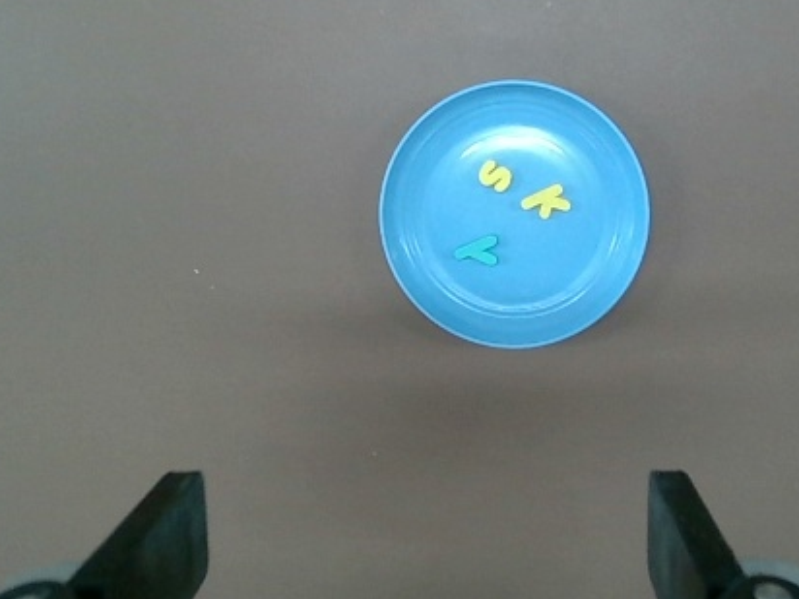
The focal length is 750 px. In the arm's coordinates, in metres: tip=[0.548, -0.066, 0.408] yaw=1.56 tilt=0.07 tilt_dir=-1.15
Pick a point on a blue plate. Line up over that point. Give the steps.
Blue plate: pixel (512, 190)
Spot straight below the gripper: (499, 222)
Offset right in the picture ≈ 0.011 m
Offset up in the picture ≈ 0.024 m
Picture right, in the arm's axes = (cos(yaw), sin(yaw)) = (cos(1.56), sin(1.56)) = (0.011, 1.000)
Picture up, in the arm's axes = (-sin(yaw), cos(yaw)) = (-1.000, 0.011)
Move = offset right × picture right + offset up × picture up = 0.011 × (0.011, 1.000) + 0.024 × (-1.000, 0.011) = (-0.024, 0.011) m
Target = tip + move = (0.548, -0.066) + (-0.024, 0.011) = (0.524, -0.055) m
Length of the move = √((-0.024)² + 0.011²) = 0.026 m
Lined up to begin with (within 0.02 m)? 0.026 ≥ 0.02, so no
